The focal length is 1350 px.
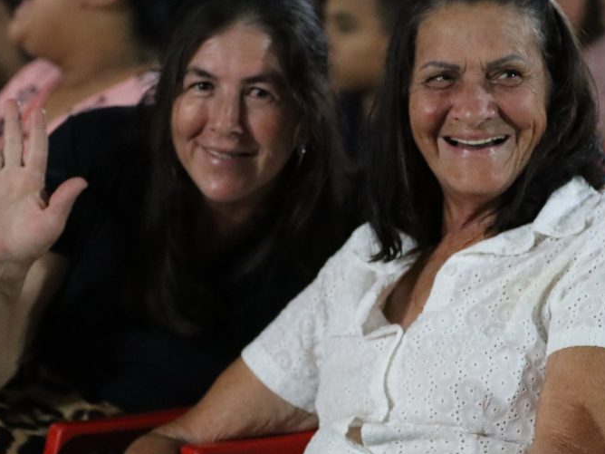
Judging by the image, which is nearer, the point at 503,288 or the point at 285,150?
the point at 503,288

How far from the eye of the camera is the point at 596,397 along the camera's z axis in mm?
1835

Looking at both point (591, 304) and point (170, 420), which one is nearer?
point (591, 304)

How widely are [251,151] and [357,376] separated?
0.57m

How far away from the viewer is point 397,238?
2.29 metres

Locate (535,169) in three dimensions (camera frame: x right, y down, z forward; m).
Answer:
(0.36, -0.09, 2.09)

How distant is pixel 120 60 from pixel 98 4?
6.1 inches

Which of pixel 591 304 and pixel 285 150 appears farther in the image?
pixel 285 150

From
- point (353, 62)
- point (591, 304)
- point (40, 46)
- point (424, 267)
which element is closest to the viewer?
point (591, 304)

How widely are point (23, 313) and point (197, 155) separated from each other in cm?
44

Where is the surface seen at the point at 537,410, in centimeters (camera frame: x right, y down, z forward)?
(34, 26, 192)

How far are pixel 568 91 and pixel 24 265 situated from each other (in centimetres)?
100

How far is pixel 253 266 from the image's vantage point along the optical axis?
2625mm

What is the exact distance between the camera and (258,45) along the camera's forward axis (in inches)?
98.7

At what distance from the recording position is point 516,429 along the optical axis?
77.9 inches

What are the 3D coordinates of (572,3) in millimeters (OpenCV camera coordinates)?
(977, -809, 4859)

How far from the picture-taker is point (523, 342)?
1.97 m

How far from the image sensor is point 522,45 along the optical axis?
2.08m

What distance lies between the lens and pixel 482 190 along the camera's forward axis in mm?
2117

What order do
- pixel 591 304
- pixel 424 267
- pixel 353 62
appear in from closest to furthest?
pixel 591 304 < pixel 424 267 < pixel 353 62

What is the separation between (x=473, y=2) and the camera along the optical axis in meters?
2.11

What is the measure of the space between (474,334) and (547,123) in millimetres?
361

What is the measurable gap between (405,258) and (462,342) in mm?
288
